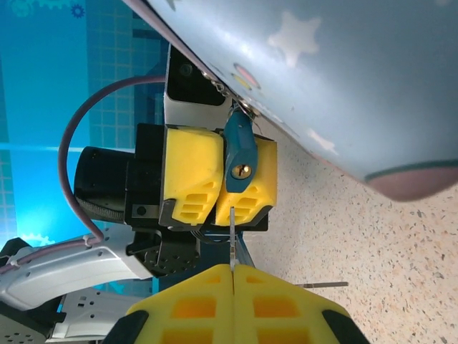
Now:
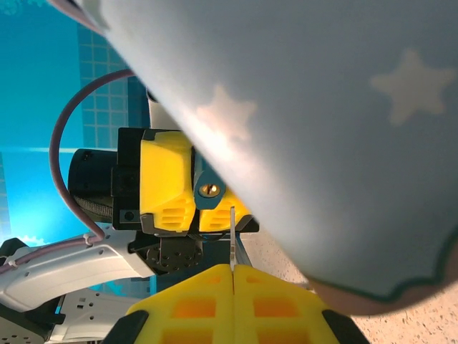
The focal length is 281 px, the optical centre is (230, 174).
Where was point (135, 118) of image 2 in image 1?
[141, 118]
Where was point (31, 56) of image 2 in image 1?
[41, 57]
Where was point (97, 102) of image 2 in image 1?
[104, 102]
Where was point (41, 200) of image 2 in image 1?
[45, 198]
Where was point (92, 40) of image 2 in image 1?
[101, 42]
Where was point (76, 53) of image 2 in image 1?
[85, 54]
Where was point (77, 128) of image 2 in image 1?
[84, 128]
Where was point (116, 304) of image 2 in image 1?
[118, 299]
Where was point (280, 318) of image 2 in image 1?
on the gripper
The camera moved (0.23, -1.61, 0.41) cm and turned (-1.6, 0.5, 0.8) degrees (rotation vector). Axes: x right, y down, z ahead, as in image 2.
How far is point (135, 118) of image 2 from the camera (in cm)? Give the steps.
In image 1: (141, 118)
Lens distortion: small
With the camera's turn undone = (141, 118) rotated by (1.6, -0.5, -0.8) degrees = (137, 111)
Shift in y = 111 − 118 = -7 px, too small to triangulate
Depth ≈ 71.2 cm
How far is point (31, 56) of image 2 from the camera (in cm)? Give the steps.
In image 1: (41, 57)
Lens distortion: small
With the camera's turn undone = (41, 57) rotated by (1.6, -0.5, -0.8) degrees = (33, 50)
Shift in y = 50 − 56 = -6 px, too small to triangulate
Depth ≈ 64.1 cm
